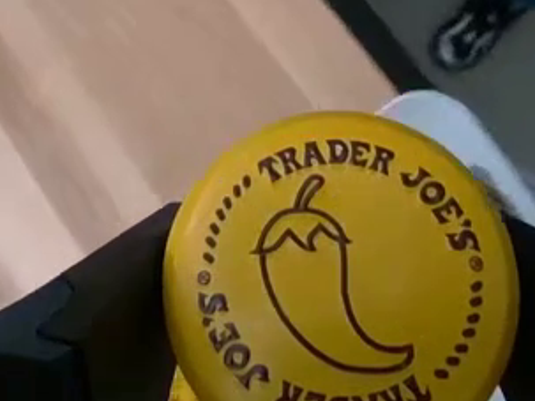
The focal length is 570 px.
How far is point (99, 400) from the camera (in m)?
0.063
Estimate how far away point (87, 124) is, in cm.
30.3
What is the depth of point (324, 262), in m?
0.075
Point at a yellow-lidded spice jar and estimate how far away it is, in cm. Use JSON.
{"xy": [339, 279], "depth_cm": 7.4}
